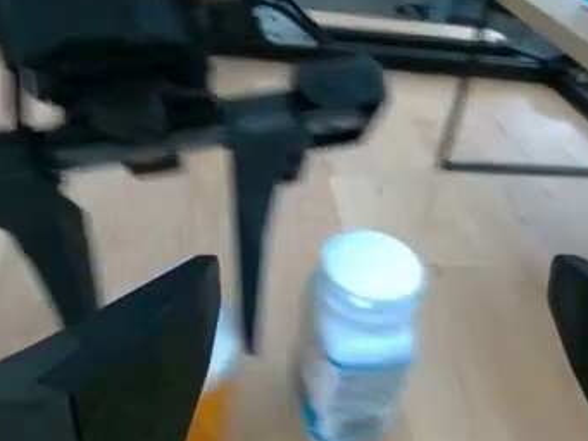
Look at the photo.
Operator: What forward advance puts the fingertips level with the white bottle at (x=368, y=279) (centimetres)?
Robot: 7.9
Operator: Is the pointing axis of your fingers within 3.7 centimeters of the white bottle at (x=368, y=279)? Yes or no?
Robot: no
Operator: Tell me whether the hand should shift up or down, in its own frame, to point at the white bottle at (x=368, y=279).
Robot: down
